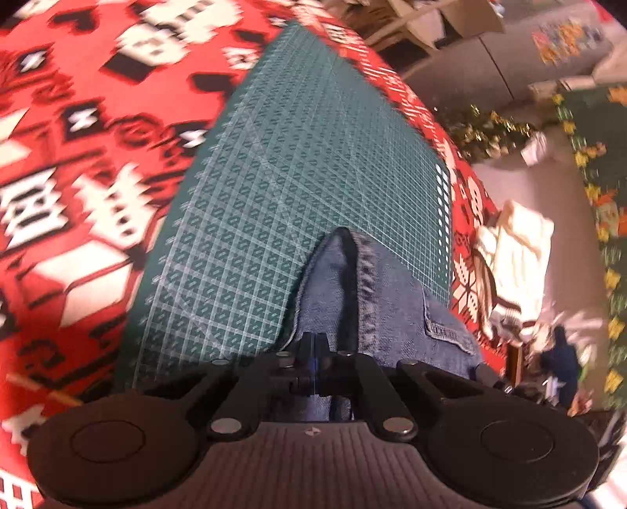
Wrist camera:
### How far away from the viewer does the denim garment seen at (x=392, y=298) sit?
18.8 centimetres

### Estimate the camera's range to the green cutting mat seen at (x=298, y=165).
19.1 centimetres

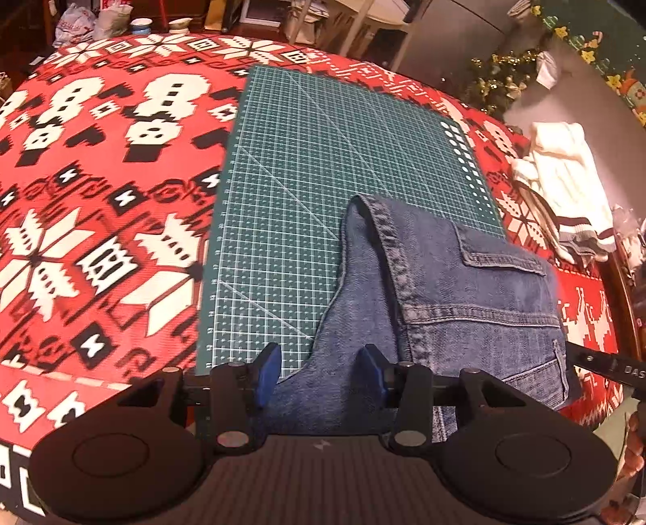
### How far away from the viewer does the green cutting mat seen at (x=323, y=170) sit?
24.4 centimetres

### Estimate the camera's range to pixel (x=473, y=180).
31.8 centimetres

